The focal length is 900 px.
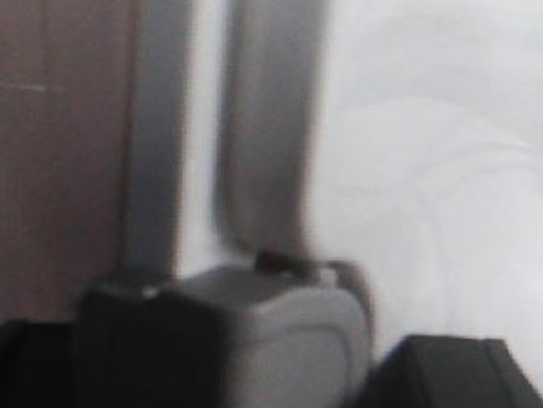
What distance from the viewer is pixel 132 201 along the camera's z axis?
0.098 metres

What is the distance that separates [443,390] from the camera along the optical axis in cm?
9.6

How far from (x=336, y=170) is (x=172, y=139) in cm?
1.9

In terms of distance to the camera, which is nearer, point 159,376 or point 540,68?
point 159,376

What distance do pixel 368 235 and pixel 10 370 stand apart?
44 mm

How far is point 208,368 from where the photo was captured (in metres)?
0.086

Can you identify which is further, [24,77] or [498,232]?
[498,232]

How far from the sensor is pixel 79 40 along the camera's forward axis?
9.6cm

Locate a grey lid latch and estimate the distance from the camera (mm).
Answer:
(257,405), 90 mm

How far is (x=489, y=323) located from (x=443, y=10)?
5.1 cm

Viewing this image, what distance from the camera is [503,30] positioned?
0.116 m

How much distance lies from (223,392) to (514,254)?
0.066 m

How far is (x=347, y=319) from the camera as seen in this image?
4.00 inches

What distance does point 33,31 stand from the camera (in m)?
0.100

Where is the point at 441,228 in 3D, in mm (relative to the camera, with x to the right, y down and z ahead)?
(22, 3, 119)

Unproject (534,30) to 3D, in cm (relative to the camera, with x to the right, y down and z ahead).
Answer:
(3.5, -2.3, 12.1)

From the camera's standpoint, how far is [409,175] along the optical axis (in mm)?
111
